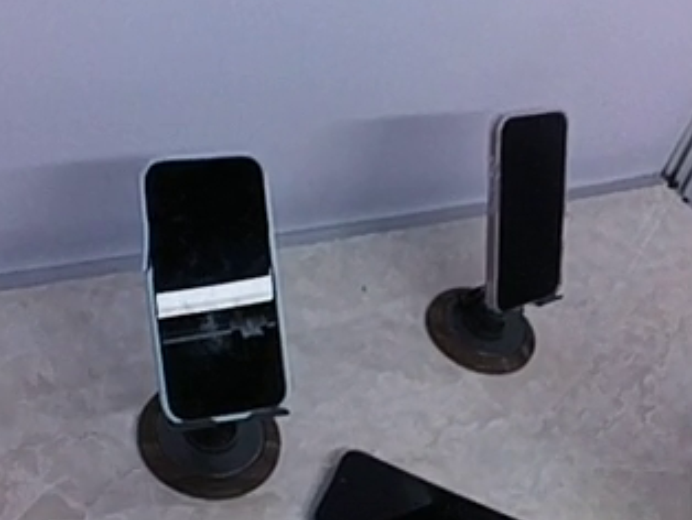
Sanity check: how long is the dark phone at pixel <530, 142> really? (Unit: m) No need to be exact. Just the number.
0.14

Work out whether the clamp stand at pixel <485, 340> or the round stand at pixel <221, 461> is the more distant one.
clamp stand

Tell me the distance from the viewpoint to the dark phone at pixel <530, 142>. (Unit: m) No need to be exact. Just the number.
0.55

